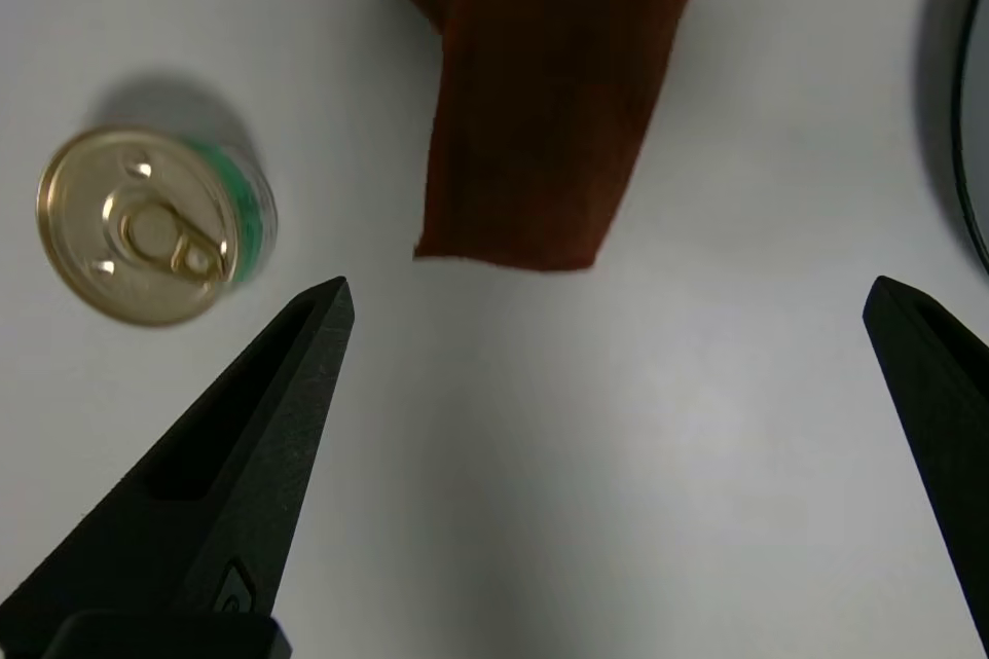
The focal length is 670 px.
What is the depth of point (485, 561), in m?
0.281
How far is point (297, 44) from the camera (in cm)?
23.8
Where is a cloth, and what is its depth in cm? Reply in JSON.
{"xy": [555, 21], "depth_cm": 19.7}
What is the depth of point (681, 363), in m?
0.263
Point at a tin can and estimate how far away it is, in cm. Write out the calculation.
Position in the image: (157, 223)
Endpoints: (137, 324), (170, 136)
Span in pixels = √((170 - 137)² + (324 - 136)²) = 191 px
Real span ≈ 6.5 cm
Distance from the camera = focal length · real span / span in pixels = 670 · 6.5 / 191 = 22.8 cm
